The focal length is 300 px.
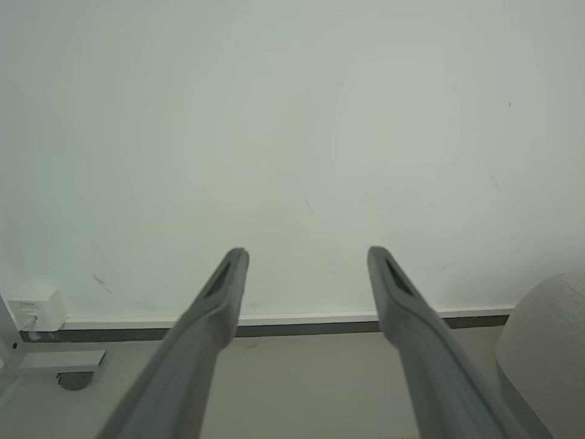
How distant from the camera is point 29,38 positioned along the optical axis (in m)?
0.506

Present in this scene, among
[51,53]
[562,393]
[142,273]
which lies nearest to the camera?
[562,393]

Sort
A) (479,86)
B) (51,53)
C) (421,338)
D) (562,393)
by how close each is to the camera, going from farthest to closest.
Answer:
(479,86) → (51,53) → (562,393) → (421,338)

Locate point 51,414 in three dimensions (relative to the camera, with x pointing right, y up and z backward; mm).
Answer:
(-491, -397, -572)

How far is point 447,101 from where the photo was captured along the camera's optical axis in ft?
1.947

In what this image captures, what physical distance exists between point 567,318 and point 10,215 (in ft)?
3.540

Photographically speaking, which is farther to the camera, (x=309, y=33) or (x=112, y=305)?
(x=112, y=305)

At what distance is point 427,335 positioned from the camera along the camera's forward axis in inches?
2.76

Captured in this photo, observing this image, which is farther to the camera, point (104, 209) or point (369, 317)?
point (369, 317)

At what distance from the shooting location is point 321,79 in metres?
0.564

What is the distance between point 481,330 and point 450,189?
18.07 inches

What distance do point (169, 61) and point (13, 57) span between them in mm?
273

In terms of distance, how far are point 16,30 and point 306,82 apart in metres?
0.506

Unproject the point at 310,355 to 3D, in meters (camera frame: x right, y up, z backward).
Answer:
(0.046, -0.347, -0.743)

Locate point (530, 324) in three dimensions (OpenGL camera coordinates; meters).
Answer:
(0.443, -0.194, -0.521)

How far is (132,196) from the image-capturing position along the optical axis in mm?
624

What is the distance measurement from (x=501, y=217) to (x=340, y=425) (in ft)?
1.990

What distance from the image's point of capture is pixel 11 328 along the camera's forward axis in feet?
1.913

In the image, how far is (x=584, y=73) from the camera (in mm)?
583

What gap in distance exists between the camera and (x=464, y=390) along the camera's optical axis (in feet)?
0.187

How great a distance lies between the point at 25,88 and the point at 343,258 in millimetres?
717

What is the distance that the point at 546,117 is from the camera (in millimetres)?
617
